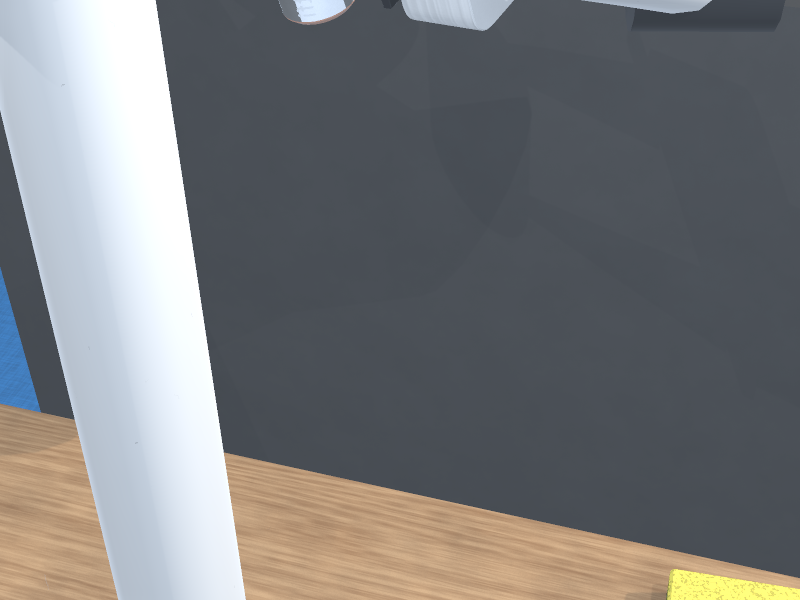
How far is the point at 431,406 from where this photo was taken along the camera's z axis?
1212mm

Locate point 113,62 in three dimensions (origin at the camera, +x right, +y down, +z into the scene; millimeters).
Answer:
(-85, -71, 381)

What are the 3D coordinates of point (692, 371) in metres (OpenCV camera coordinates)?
(0.249, 0.061, 1.089)

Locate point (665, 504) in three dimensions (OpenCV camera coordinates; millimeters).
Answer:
(248, 191, 1195)

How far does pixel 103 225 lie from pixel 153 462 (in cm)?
10.5

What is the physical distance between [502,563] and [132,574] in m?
0.349

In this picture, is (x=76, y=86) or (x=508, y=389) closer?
(x=76, y=86)

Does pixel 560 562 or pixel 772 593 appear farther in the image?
pixel 560 562

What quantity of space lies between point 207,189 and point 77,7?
771 millimetres

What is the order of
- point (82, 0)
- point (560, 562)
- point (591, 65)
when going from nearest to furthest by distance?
point (82, 0) < point (560, 562) < point (591, 65)

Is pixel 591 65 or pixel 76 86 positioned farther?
pixel 591 65

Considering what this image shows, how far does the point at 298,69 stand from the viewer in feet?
3.367

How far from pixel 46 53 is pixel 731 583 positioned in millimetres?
549

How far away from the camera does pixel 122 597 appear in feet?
1.749

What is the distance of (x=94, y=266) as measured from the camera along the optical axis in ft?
1.376

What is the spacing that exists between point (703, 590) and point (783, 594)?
0.047 m

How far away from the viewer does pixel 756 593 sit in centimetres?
75.8

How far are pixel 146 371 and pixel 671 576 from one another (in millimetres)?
433

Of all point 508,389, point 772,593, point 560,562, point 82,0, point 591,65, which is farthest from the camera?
point 508,389

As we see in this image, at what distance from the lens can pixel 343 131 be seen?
41.33 inches

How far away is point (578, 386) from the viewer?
3.739ft

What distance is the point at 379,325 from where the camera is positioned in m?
1.169

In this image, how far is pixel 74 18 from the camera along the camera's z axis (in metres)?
0.368
